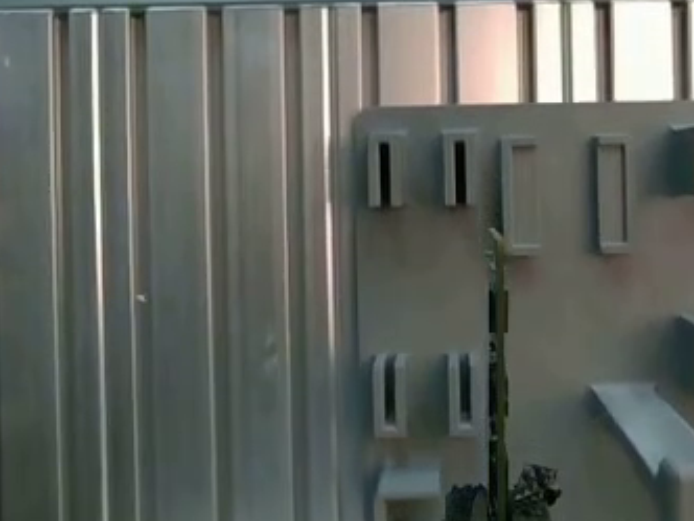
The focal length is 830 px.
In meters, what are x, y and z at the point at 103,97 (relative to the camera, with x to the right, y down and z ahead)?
(-0.123, -0.084, 0.433)

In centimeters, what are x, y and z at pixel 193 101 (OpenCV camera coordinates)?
(-7.7, -8.1, 42.8)

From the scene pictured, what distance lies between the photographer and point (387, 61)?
1.360ft

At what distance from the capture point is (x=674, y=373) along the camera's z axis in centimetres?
40.8

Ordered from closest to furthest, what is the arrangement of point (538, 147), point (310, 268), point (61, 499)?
point (538, 147), point (310, 268), point (61, 499)

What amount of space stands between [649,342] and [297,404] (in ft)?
0.593

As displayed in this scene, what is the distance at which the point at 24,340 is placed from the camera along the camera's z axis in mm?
451

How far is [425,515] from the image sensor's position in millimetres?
402

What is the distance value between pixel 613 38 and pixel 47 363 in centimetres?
33.4

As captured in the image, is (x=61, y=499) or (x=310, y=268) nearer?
(x=310, y=268)

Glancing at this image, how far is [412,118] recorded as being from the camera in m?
0.410

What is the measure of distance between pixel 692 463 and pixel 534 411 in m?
0.141

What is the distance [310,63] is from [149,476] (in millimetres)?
228

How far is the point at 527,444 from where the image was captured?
0.423 meters

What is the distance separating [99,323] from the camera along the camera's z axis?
44.5 centimetres

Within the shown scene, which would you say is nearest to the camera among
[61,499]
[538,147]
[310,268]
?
[538,147]

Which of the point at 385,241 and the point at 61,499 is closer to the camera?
the point at 385,241

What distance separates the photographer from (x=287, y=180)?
42.7cm

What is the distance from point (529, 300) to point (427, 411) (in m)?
0.076

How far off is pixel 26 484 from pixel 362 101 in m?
0.264

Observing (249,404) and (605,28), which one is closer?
(605,28)

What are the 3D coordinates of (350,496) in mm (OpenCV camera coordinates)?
(3, 120, 440)

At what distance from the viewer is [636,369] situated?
411 millimetres
